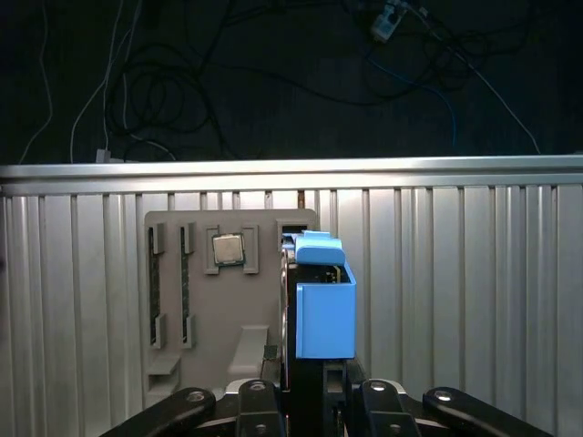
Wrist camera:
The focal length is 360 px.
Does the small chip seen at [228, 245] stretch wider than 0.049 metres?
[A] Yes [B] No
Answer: [B] No
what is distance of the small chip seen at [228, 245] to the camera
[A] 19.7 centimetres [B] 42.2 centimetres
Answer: [B] 42.2 centimetres
